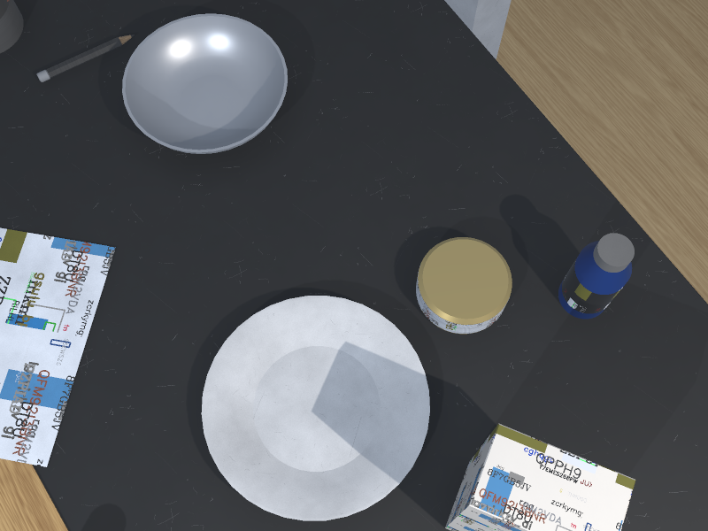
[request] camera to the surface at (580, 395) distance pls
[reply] about 0.75 m
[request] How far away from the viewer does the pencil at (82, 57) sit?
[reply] about 0.88 m
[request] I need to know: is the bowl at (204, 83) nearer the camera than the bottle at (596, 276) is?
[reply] no
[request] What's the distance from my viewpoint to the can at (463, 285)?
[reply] about 0.75 m
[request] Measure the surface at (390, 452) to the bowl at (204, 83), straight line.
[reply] about 0.42 m
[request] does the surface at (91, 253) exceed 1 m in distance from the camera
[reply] no
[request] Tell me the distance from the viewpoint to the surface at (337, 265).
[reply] about 0.80 m
